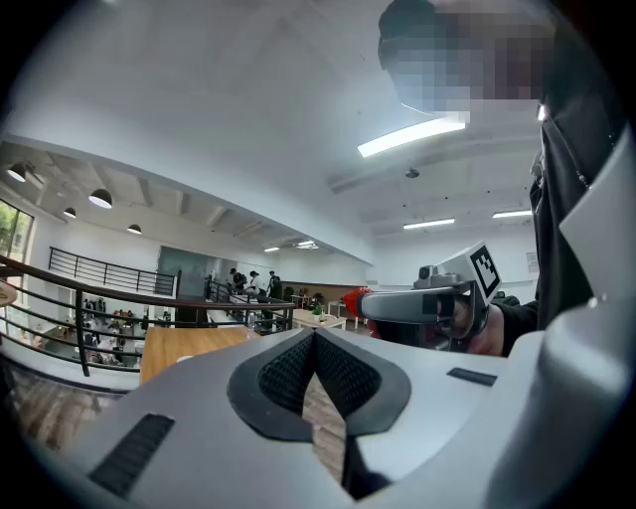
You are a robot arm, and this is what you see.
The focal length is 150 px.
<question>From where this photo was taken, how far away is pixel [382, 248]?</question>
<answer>4482 mm</answer>
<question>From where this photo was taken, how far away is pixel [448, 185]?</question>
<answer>2219 mm</answer>
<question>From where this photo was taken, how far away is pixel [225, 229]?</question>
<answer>5444 mm</answer>
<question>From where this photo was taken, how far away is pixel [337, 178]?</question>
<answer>2643 mm</answer>
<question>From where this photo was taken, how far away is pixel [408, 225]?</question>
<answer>2955 mm</answer>
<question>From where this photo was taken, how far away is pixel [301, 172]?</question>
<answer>2324 mm</answer>
